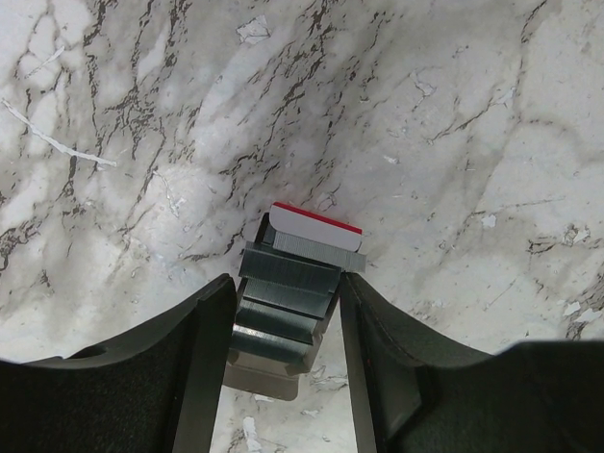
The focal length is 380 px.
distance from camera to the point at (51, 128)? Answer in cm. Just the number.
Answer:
14.0
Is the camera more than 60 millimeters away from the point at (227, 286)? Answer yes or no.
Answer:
yes
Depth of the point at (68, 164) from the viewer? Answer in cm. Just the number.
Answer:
14.4
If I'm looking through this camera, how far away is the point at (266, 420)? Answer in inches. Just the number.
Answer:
7.4
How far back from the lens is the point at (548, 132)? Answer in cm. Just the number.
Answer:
15.4
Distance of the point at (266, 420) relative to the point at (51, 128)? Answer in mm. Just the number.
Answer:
161
